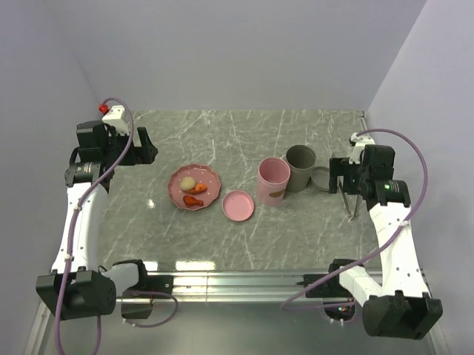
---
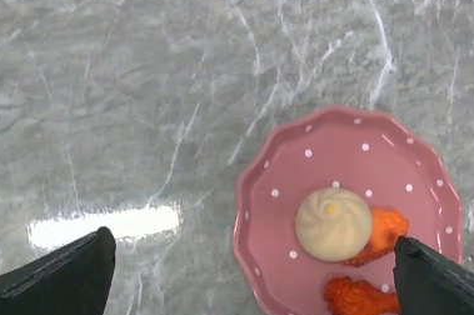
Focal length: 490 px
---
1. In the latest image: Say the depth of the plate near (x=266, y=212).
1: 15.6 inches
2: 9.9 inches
1: 15.6 inches
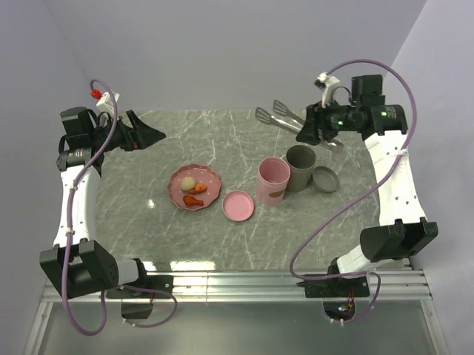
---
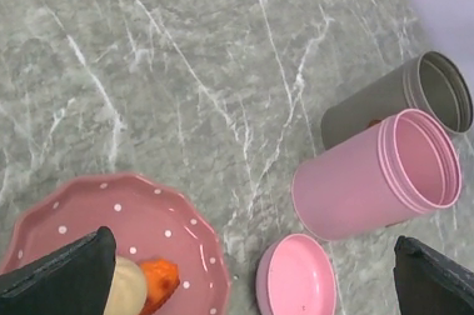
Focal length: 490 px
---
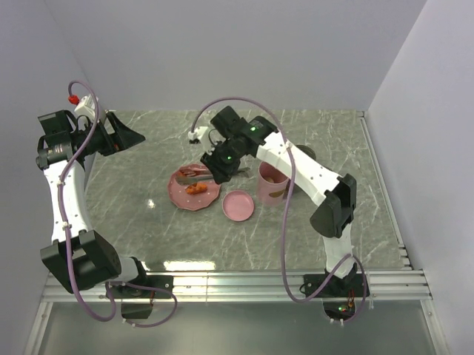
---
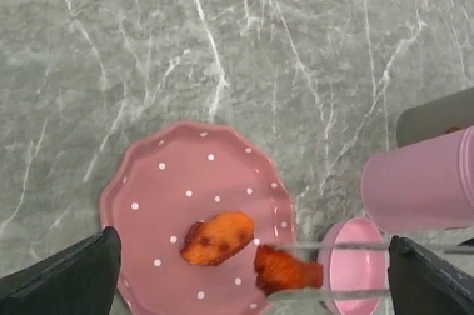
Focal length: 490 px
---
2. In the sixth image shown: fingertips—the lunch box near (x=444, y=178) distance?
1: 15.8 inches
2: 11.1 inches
1: 15.8 inches
